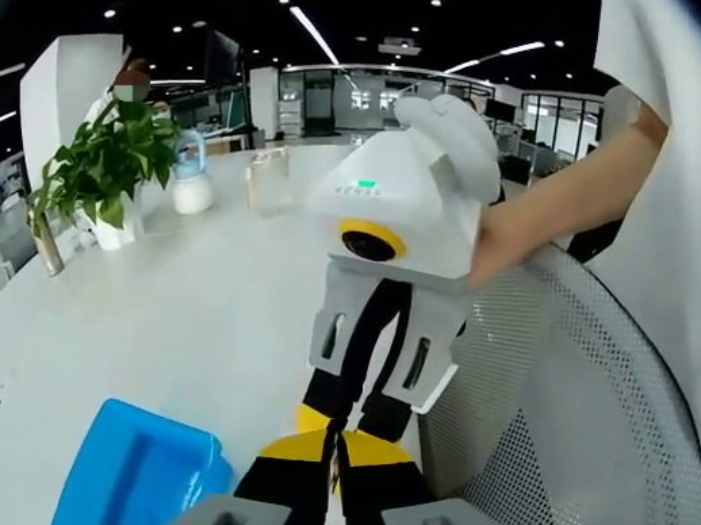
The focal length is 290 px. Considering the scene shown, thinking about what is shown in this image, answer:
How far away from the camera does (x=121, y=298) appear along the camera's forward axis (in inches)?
13.69

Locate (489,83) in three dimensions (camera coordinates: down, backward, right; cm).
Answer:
(-373.7, -448.1, 282.2)

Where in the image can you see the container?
[118, 483]

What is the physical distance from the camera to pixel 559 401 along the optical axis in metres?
0.14

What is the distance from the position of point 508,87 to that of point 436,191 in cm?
656.0

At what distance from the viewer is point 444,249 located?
0.11 meters

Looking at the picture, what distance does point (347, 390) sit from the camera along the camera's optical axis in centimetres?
14.2

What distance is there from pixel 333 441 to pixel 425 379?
53 mm

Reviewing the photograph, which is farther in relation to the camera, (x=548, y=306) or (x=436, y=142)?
(x=548, y=306)

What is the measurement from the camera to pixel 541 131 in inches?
177.09

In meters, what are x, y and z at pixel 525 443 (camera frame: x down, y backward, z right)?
(0.123, -0.144, 0.128)

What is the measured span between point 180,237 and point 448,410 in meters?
0.57

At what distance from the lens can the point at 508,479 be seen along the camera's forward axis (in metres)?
0.14

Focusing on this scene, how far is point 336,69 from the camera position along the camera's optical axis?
4.76m

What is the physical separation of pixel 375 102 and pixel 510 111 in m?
2.62

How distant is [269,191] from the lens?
1.824 feet

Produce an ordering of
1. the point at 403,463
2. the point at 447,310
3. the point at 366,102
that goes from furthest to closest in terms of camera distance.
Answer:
the point at 366,102 > the point at 447,310 > the point at 403,463

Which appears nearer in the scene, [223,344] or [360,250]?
[360,250]
